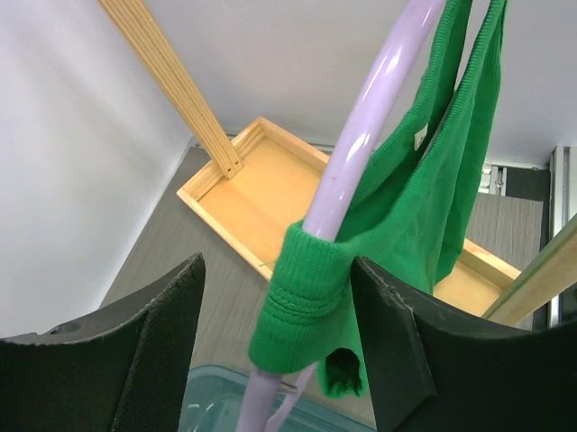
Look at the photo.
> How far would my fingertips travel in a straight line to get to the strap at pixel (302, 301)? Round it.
0.04 metres.
